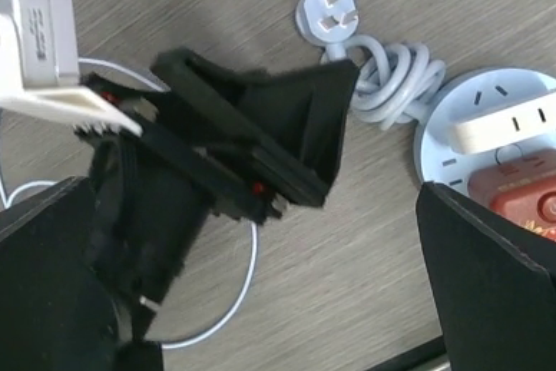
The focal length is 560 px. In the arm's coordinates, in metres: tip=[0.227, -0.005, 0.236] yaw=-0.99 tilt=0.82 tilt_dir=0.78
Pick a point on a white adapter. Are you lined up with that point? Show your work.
White adapter: at (515, 121)
Where the gripper would land if lowered straight down: (308, 142)
Gap right in the picture ≈ 0.095 m
Gap up in the picture ≈ 0.012 m
Picture right, in the arm's axes = (cos(yaw), sin(yaw)) = (cos(-0.99), sin(-0.99)) = (0.549, -0.836)
Picture up, in the arm's axes = (-sin(yaw), cos(yaw)) = (0.836, 0.549)
Move = gap right × picture right + gap up × picture up = 0.095 × (0.549, -0.836) + 0.012 × (0.836, 0.549) = (0.062, -0.073) m
Target = tip + move = (0.227, -0.005) + (0.062, -0.073) = (0.289, -0.078) m
Distance to move = √(0.062² + (-0.073)²) = 0.096 m
Lined up (within 0.02 m)? 0.096 ≥ 0.02, so no
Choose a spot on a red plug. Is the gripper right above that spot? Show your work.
Red plug: at (549, 211)
Where the gripper would land if lowered straight down: (308, 142)
Gap right in the picture ≈ 0.113 m
Gap up in the picture ≈ -0.031 m
Picture right, in the arm's axes = (cos(yaw), sin(yaw)) = (cos(-0.99), sin(-0.99)) = (0.549, -0.836)
Picture up, in the arm's axes = (-sin(yaw), cos(yaw)) = (0.836, 0.549)
Move = gap right × picture right + gap up × picture up = 0.113 × (0.549, -0.836) + (-0.031) × (0.836, 0.549) = (0.036, -0.111) m
Target = tip + move = (0.227, -0.005) + (0.036, -0.111) = (0.263, -0.116) m
Distance to move = √(0.036² + (-0.111)²) = 0.117 m
Lined up (within 0.02 m)? 0.117 ≥ 0.02, so no
